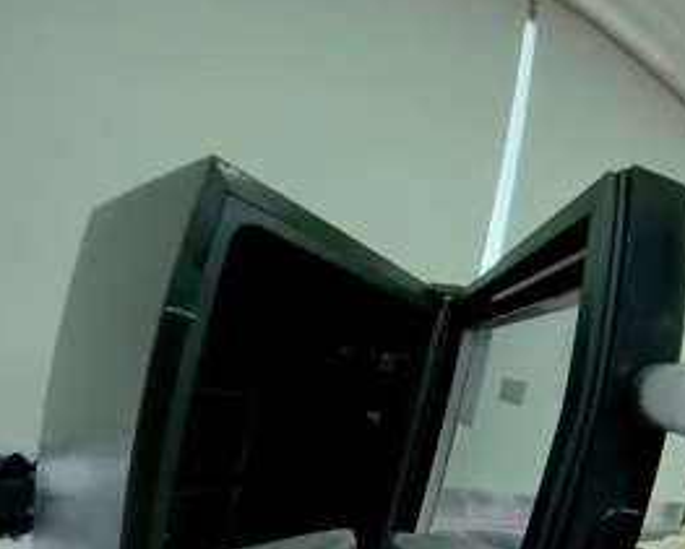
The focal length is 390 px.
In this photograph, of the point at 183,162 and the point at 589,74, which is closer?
the point at 183,162

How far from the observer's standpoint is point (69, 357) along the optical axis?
395 millimetres

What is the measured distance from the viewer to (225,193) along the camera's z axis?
0.277 meters

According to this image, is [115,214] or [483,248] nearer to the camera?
[115,214]

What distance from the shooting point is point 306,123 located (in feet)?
3.505

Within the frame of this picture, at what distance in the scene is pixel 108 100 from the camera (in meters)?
0.950

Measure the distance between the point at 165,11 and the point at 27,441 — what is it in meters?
1.216

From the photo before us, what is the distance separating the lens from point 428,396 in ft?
1.533

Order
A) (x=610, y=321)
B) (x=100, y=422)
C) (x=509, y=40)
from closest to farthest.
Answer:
(x=610, y=321) → (x=100, y=422) → (x=509, y=40)

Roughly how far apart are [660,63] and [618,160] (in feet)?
2.349

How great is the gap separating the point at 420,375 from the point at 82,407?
37.8 cm

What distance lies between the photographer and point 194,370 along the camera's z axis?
0.260 m

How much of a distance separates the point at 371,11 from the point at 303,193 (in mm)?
665

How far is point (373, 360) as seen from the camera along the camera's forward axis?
0.526m

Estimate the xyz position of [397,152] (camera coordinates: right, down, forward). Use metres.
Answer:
(0.153, -0.355, 1.123)

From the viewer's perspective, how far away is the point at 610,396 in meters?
0.141

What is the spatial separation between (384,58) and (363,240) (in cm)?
58.2

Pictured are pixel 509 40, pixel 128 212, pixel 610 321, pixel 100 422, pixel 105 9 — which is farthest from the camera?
pixel 509 40

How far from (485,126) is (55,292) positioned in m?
1.312

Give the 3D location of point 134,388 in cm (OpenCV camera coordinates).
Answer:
(-14.4, 7.4, 24.6)

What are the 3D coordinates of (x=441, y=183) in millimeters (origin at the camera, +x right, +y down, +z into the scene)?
(288, -274, 1144)

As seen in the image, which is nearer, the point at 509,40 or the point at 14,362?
the point at 14,362

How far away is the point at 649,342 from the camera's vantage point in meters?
0.142
